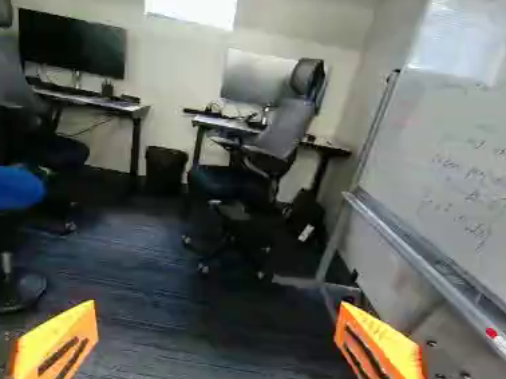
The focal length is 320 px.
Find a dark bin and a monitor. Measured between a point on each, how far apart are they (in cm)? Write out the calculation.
Dark bin: pixel (165, 164), depth ≈ 280.8 cm
Monitor: pixel (58, 42), depth ≈ 247.7 cm
Offset across the image ≈ 118.8 cm
Depth offset = 280.8 - 247.7 = 33.1 cm
Total distance = √(offset across the image² + depth offset²) = √(118.8² + 33.1²) = 123.3 cm
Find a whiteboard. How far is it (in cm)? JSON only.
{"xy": [498, 156], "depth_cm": 82.4}
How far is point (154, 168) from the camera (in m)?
2.840
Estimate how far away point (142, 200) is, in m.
2.776
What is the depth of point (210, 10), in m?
2.508
